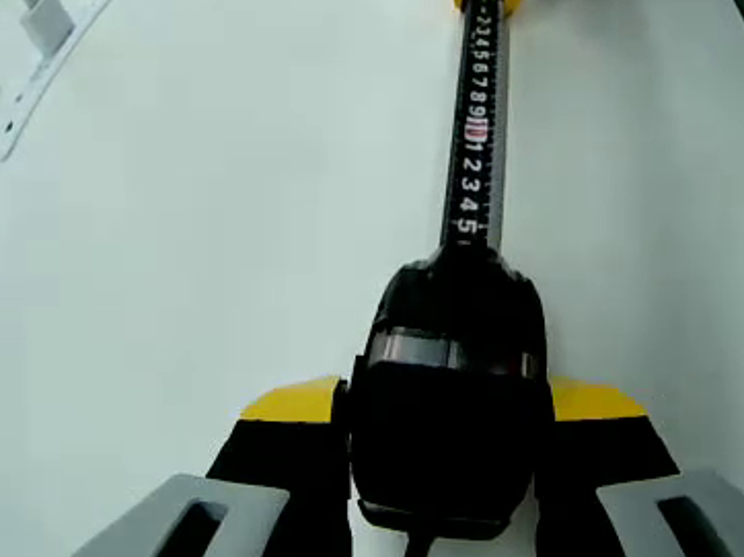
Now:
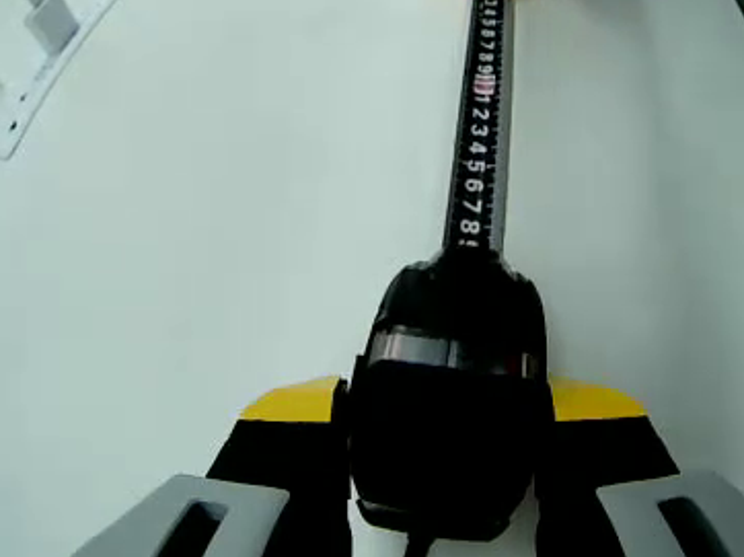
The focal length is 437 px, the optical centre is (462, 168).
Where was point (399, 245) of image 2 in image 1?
[397, 244]
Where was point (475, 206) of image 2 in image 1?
[472, 205]
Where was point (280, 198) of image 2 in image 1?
[278, 200]
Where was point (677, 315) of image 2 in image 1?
[675, 314]
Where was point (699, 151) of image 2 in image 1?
[696, 150]
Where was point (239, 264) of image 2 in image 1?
[237, 266]
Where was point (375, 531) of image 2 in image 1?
[375, 531]
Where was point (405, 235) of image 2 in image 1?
[403, 233]
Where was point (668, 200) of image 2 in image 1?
[666, 200]
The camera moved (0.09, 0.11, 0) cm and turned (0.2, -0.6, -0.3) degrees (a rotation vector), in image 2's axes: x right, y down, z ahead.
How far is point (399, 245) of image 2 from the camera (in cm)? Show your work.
In image 1: (397, 244)
Lens distortion: small
With the camera's turn undone = (397, 244) rotated by (-0.2, 0.6, 0.3) degrees = (401, 245)
Parallax in x = 401 − 399 = 2 px, too small to triangulate
Depth ≈ 19.0 cm
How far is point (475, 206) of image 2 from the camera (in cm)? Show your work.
In image 1: (472, 205)
Lens distortion: small
With the camera's turn undone = (472, 205) rotated by (-0.2, 0.6, 0.3) degrees = (476, 207)
Parallax in x = 476 − 475 = 1 px, too small to triangulate
Depth ≈ 19.4 cm
